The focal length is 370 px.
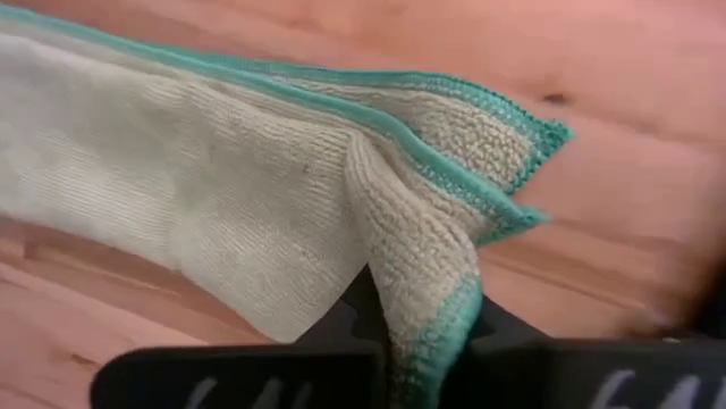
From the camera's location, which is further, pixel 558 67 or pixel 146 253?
pixel 146 253

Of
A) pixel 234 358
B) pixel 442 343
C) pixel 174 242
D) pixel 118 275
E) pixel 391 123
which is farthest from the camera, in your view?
pixel 118 275

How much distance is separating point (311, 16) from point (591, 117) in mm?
130

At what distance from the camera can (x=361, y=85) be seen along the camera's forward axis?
15.6 cm

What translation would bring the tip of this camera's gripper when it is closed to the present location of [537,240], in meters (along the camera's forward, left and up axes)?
(0.060, -0.067, 0.002)

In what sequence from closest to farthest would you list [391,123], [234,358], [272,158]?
[234,358] → [391,123] → [272,158]

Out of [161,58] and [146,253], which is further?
[146,253]

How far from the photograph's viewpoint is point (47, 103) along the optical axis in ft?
0.60

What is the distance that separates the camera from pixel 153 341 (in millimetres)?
218

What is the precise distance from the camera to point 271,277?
18.2cm

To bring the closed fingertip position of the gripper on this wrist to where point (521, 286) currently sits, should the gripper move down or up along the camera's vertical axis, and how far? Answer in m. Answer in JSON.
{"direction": "down", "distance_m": 0.020}

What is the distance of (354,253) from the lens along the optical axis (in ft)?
0.54

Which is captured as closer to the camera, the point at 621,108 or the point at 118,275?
the point at 621,108

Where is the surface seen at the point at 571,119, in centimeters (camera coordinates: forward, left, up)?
(15.6, -8.6, 3.6)

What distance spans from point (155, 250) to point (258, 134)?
0.297 ft

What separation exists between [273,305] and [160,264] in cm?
7.1

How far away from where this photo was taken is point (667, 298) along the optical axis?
0.16 m

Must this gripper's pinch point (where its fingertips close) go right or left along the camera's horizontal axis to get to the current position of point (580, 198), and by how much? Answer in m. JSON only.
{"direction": "right", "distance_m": 0.083}

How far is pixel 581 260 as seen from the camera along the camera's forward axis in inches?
6.60

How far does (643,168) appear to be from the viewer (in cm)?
15.5

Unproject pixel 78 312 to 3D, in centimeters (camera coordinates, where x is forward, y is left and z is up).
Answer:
(22.4, 17.9, -6.6)

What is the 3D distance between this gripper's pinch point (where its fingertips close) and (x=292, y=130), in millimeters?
84

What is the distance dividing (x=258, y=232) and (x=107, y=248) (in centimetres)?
10.2

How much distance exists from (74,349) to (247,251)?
152 millimetres

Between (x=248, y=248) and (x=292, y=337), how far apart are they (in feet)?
0.17

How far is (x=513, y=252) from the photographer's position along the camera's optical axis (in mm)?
172

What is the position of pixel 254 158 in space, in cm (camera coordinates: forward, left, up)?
(16.8, 5.3, 2.1)
